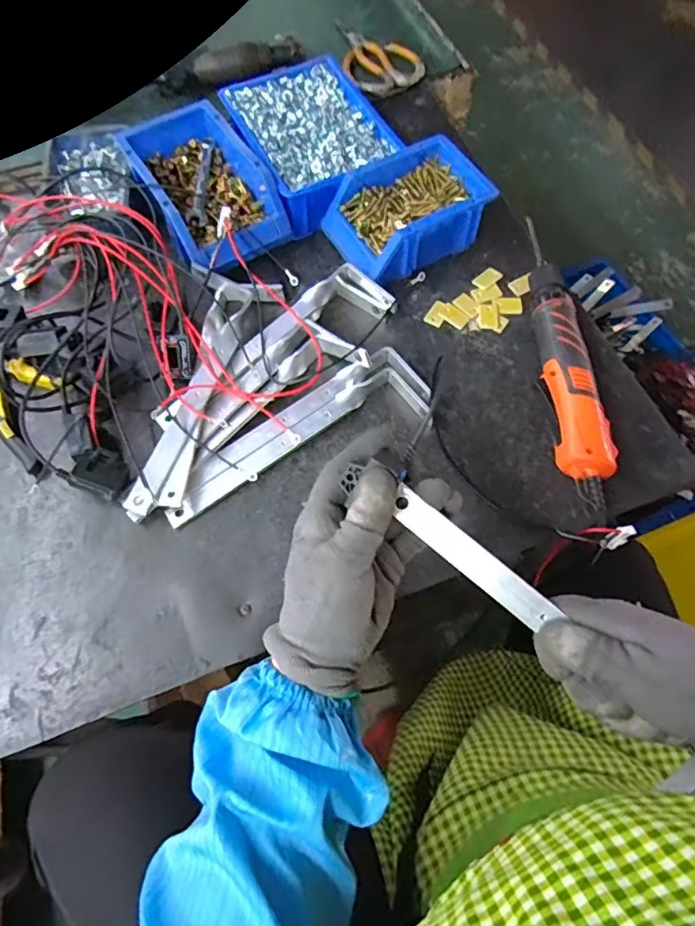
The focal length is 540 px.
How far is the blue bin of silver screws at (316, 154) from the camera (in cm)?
62.3
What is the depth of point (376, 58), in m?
0.718
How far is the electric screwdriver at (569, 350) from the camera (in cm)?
51.7
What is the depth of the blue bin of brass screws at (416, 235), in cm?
57.1
